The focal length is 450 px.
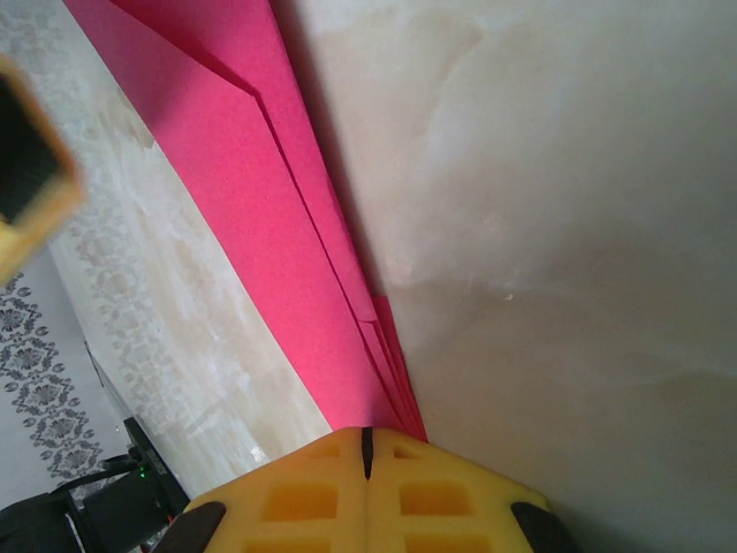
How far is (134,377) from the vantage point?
0.36m

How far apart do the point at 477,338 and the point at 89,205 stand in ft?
0.86

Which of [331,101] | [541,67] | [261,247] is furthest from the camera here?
[261,247]

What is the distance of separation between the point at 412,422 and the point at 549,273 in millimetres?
42

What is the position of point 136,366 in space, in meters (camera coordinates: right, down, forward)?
(-0.171, 0.063, 0.331)

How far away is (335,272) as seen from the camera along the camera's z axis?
0.271ft

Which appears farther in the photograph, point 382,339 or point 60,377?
point 60,377

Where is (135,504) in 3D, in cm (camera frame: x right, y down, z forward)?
(-20.9, 19.9, 40.1)

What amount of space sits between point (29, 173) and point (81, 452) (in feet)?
2.57

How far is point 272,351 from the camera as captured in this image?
123 mm

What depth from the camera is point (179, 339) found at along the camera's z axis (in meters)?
0.20

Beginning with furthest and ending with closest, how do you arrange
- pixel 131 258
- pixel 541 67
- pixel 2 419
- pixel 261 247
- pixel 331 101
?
pixel 2 419 > pixel 131 258 > pixel 261 247 > pixel 331 101 > pixel 541 67

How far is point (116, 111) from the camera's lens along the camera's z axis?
153 mm

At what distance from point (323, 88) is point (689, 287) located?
0.06m

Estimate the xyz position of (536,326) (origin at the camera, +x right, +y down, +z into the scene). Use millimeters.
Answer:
(21, 6, 56)

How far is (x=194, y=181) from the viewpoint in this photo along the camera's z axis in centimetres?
11.1

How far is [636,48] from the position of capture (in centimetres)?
3.8

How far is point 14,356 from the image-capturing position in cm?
59.4

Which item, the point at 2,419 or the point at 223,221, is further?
the point at 2,419

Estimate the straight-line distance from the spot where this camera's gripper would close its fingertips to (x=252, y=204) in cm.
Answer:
5.7

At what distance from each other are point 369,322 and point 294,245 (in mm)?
22

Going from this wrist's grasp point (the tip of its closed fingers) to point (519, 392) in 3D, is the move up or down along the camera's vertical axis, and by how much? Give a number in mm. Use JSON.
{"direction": "up", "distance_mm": 20}

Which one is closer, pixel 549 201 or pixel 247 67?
pixel 549 201

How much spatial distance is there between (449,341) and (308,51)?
0.05 metres

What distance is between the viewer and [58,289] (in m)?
0.61

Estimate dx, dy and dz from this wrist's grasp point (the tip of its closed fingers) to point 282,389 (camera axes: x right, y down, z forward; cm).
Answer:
(-2.5, -0.5, 3.4)

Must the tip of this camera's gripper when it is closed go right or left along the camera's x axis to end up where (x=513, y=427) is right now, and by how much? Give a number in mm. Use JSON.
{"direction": "right", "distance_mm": 20}
